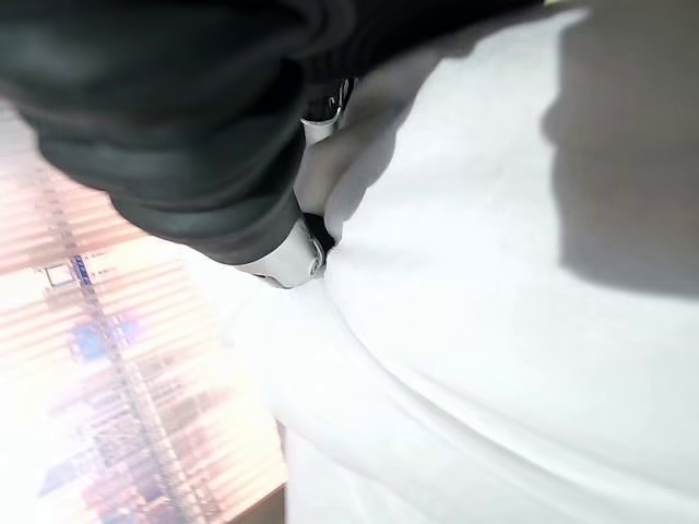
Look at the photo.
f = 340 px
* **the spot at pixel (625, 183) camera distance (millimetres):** 81
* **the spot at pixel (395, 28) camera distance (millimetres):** 81
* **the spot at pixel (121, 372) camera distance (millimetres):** 968
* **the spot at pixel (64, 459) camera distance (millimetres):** 884
